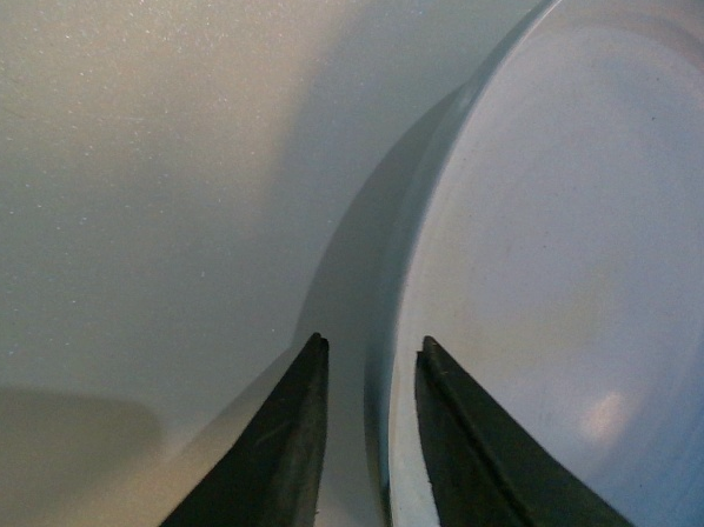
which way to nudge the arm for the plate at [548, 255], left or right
Right
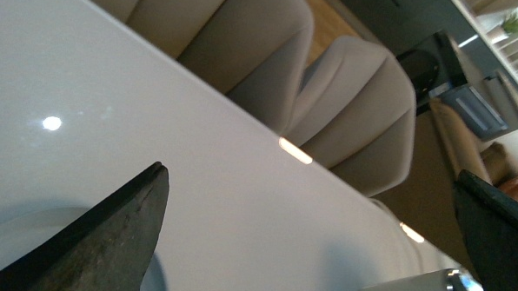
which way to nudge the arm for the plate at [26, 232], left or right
Left
